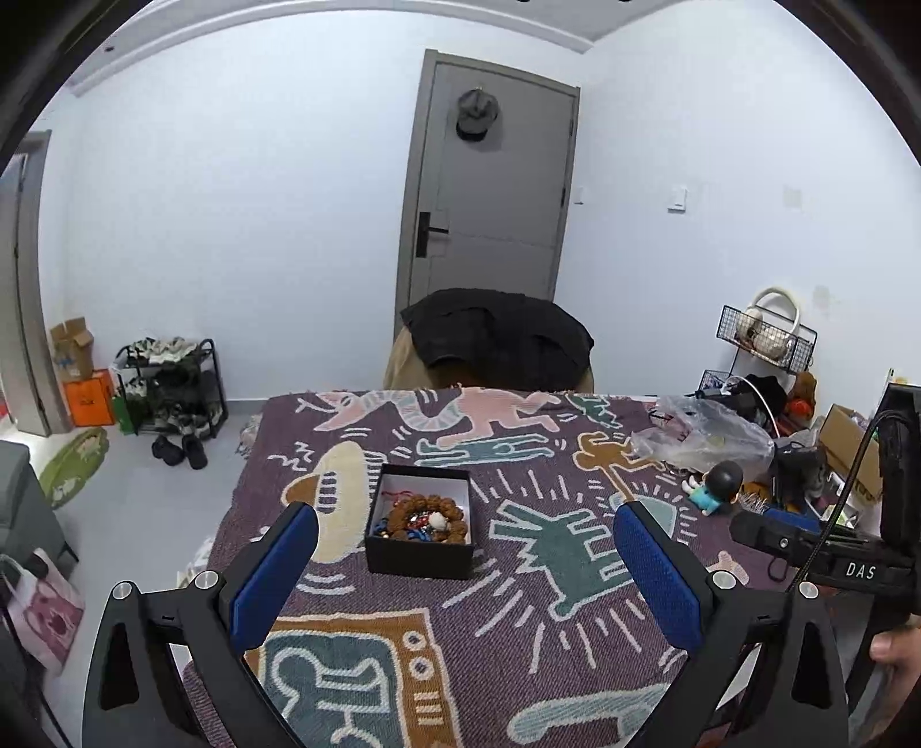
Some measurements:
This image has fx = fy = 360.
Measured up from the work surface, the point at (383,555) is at 3 centimeters.
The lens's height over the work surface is 32 centimeters.
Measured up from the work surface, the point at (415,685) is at 0 centimeters.
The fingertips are 23 centimeters off the work surface.
